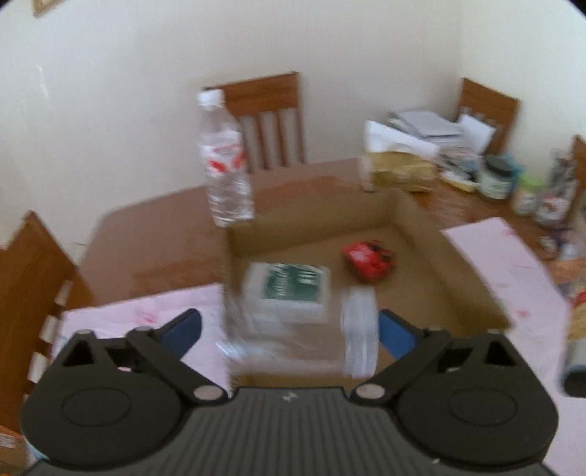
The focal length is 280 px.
Q: How far apart, point to point, are the surface at [291, 74] and the surface at [454, 237] in centimeters? Return JSON.
A: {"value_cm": 93.4}
Q: Of the surface at [306, 55] and the surface at [393, 93], which sits deeper in the scene? Return JSON.
A: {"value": "surface at [393, 93]"}
Q: How far away from the viewer does the surface at [433, 303] sit in centimeters? Return JSON.
A: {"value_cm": 28.5}
Q: Is the distance from the camera to the surface at [430, 157] smaller than the distance from the camera to the surface at [291, 74]? Return JSON.
A: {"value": true}
Q: Give me the range from the camera to the surface at [454, 237]. Measure in centimeters. Return JSON.
A: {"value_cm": 38.6}
Q: Work out how far the surface at [306, 55] is from the surface at [430, 157]. Measure in centimeters. Return JSON.
A: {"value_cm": 86.6}
